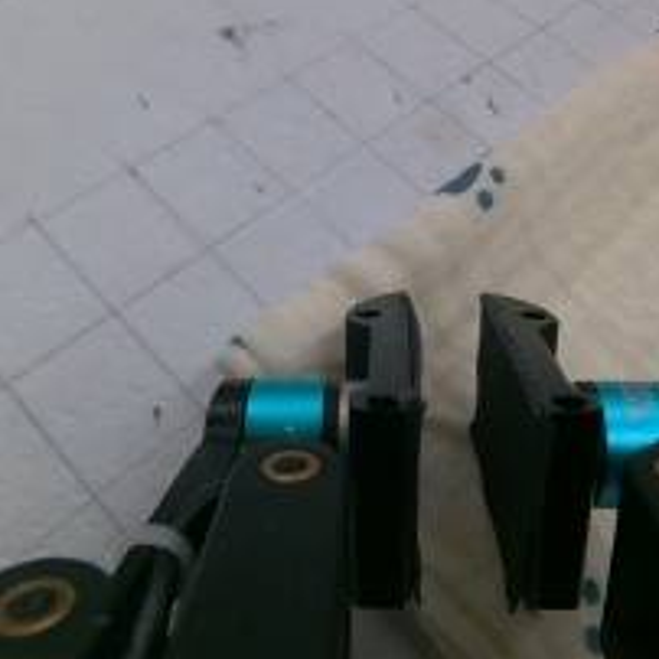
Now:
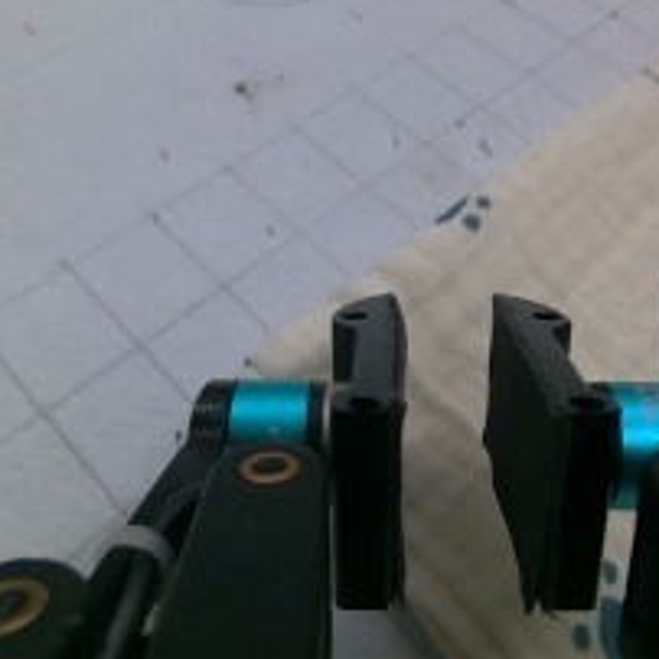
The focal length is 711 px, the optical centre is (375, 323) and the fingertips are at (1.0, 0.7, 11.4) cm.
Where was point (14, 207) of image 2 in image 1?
out of view
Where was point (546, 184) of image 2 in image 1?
[560, 158]
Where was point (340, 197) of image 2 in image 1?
[337, 154]
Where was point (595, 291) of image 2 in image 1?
[601, 277]
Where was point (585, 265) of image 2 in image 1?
[591, 251]
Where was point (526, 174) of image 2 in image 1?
[540, 144]
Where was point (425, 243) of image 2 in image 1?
[434, 223]
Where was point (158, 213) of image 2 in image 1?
[136, 166]
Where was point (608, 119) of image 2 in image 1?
[626, 86]
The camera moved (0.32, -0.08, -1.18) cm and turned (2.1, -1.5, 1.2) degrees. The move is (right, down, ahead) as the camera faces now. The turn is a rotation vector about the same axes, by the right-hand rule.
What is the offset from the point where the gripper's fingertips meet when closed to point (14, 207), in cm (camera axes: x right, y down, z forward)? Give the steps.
Match in image 1: out of view, so can't triangulate
Estimated depth: about 14.5 cm
Right of the camera = (x - centre x) * depth / focal length = (14 - 375) * 14.5 / 711 = -7.4 cm
Down from the camera = (y - centre y) * depth / focal length = (207 - 323) * 14.5 / 711 = -2.4 cm
Offset = (right, down, depth) - fingertips = (-7.4, -2.4, 14.5) - (1.0, 0.7, 11.4) = (-8.4, -3.1, 3.1) cm
Would the fingertips close on that exact spot? no
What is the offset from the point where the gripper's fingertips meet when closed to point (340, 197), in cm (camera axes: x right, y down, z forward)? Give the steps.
Match in image 1: (337, 154)
Lens distortion: small
With the camera's turn undone = (337, 154) rotated by (-2.1, 1.5, -1.2) degrees = (353, 182)
Shift in y = 182 - 197 = -15 px
Pixels from centre = 182 - 323 = -141 px
Depth = (focal length * move down - pixels from centre * move ahead) / shift = (711 * (-0.08) - (-141) * (-1.18)) / (-15) = (-56.88 - 166.38) / (-15) = -223.26 / (-15) = 14.9 cm
Right of the camera = (x - centre x) * depth / focal length = (340 - 375) * 14.9 / 711 = -0.7 cm
Down from the camera = (y - centre y) * depth / focal length = (197 - 323) * 14.9 / 711 = -2.6 cm
Offset = (right, down, depth) - fingertips = (-0.7, -2.6, 14.9) - (1.0, 0.7, 11.4) = (-1.7, -3.3, 3.5) cm
Would the fingertips close on that exact spot? no
